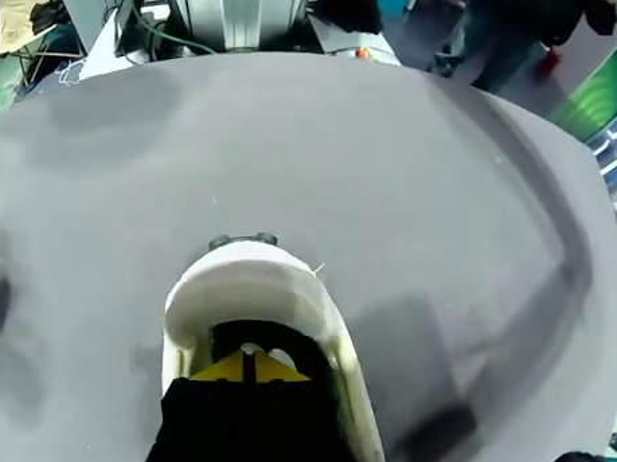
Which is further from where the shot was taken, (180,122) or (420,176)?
(420,176)

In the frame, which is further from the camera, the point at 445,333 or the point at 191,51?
the point at 191,51

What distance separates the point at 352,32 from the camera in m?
0.649

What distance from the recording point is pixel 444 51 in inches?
36.42

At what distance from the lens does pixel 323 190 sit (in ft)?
0.689

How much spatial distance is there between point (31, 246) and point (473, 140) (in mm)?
444

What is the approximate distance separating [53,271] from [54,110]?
181mm

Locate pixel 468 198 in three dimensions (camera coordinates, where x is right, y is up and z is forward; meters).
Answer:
(0.155, 0.033, 0.241)

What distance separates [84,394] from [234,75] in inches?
11.68

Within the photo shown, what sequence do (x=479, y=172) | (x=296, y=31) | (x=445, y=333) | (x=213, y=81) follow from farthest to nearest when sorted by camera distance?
1. (x=296, y=31)
2. (x=479, y=172)
3. (x=213, y=81)
4. (x=445, y=333)

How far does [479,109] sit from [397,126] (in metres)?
0.164

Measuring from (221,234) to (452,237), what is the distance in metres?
0.187

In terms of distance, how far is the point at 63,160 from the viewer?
175 mm

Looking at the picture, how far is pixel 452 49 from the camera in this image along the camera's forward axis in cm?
87.3

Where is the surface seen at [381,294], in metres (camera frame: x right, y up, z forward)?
(0.052, -0.044, 0.194)

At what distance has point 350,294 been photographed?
0.621 feet

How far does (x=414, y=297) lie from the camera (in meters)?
0.198

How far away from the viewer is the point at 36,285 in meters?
0.140

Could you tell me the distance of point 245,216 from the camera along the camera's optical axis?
7.54 inches

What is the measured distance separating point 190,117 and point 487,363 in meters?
0.332

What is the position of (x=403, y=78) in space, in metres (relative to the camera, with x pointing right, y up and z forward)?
(0.115, 0.174, 0.281)

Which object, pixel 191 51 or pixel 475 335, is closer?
pixel 475 335

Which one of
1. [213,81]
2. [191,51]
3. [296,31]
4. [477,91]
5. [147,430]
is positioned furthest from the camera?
[296,31]
